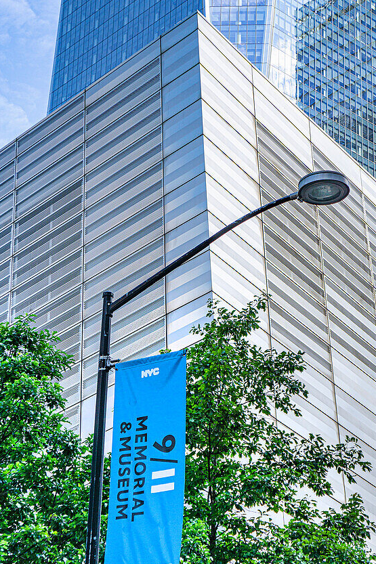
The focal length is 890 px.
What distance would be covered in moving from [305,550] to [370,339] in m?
25.3

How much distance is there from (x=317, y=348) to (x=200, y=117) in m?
10.3

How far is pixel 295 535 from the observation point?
685 inches

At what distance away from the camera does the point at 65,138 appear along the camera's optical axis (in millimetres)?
42627

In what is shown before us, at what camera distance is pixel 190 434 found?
710 inches

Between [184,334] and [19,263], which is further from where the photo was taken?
[19,263]

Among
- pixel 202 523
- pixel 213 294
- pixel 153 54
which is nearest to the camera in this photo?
pixel 202 523

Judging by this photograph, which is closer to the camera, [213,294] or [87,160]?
[213,294]

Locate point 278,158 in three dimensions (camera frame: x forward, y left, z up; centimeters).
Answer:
(3959, -400, 545)

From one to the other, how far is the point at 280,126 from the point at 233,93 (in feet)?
12.3

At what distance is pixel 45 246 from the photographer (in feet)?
133

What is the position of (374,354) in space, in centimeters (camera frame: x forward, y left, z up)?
(4117, -863, -335)

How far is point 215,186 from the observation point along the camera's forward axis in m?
33.8

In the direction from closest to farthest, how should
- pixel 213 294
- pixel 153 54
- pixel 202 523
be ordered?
pixel 202 523 → pixel 213 294 → pixel 153 54

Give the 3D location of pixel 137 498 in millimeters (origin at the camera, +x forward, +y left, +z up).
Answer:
(10239, 580, -2505)

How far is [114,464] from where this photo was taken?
10.6 metres

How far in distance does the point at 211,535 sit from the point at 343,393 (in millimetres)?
20325

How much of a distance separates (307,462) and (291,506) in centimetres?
98

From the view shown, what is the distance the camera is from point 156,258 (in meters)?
34.5

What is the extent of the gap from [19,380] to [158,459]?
325 inches

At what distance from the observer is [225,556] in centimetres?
1694

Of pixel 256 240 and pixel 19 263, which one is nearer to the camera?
pixel 256 240

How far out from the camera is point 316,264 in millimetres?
39004
